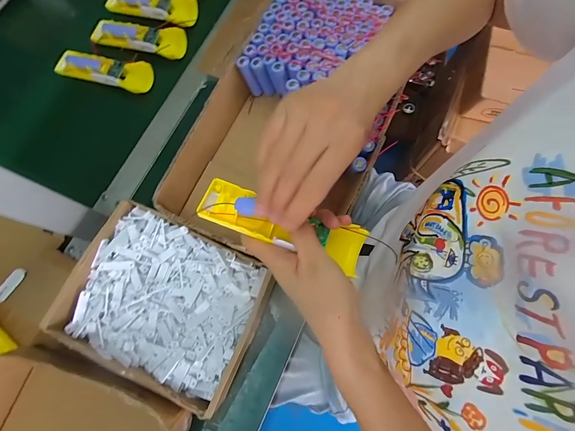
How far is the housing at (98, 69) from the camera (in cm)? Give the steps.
Edge pixels: (55, 65), (154, 80)
Real span: about 16.2 cm
Span in pixels = sqrt((154 - 55)^2 + (80 - 65)^2) = 100 px
Focal length: about 300 px
Depth = focal length * real span / span in pixels = 300 * 16.2 / 100 = 48.6 cm
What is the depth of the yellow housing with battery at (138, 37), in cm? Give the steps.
Edge pixels: (93, 30), (187, 45)
Real span: about 16.0 cm
Span in pixels = sqrt((187 - 93)^2 + (45 - 30)^2) = 95 px
Depth = focal length * real span / span in pixels = 300 * 16.0 / 95 = 50.5 cm
